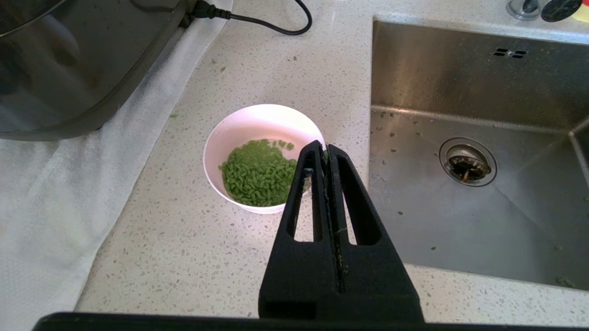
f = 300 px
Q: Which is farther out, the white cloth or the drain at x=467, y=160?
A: drain
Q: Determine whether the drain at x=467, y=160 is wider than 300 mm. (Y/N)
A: N
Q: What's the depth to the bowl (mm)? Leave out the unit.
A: 310
